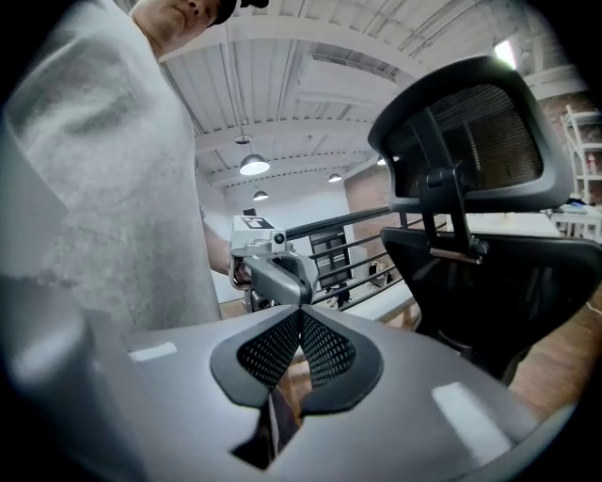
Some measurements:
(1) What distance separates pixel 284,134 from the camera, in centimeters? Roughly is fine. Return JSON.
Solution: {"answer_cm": 236}
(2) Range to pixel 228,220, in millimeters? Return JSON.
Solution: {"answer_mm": 5472}
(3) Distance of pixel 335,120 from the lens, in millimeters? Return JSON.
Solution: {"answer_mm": 2528}
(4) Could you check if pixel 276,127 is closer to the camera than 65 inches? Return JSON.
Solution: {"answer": false}
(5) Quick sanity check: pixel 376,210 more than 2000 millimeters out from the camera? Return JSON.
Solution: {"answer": false}
